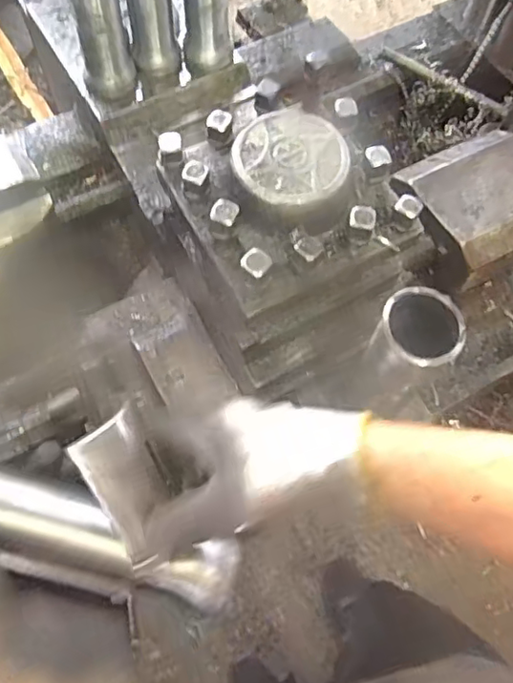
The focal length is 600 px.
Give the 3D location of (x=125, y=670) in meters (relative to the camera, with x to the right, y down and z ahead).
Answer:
(-0.077, 0.184, 0.390)

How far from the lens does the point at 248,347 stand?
1.587 ft

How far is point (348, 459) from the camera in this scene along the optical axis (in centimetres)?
35.9

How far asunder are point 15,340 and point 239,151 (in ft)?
1.375

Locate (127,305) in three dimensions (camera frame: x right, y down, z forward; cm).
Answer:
(-13.6, -4.2, 63.1)

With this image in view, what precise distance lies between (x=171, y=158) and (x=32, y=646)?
1.035 ft

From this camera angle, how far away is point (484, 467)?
35.0 cm

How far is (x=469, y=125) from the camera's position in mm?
756

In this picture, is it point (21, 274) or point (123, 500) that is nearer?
point (123, 500)

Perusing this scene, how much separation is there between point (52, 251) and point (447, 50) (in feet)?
1.940

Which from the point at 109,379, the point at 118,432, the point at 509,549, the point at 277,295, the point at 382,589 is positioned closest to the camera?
the point at 509,549

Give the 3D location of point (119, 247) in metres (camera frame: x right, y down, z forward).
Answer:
(-0.171, -0.122, 0.736)

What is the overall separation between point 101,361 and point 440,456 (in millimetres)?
338

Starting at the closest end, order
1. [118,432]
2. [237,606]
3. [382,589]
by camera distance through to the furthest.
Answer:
1. [118,432]
2. [382,589]
3. [237,606]

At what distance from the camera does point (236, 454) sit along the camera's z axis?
37.2cm

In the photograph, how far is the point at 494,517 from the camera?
34.9cm

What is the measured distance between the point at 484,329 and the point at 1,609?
0.465 meters

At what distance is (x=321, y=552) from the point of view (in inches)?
54.62

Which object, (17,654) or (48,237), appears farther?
(48,237)

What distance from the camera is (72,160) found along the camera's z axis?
65.6 centimetres

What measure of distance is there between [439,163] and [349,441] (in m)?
0.320

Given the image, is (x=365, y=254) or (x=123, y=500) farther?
(x=365, y=254)

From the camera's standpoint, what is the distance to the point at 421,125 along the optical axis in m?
0.807
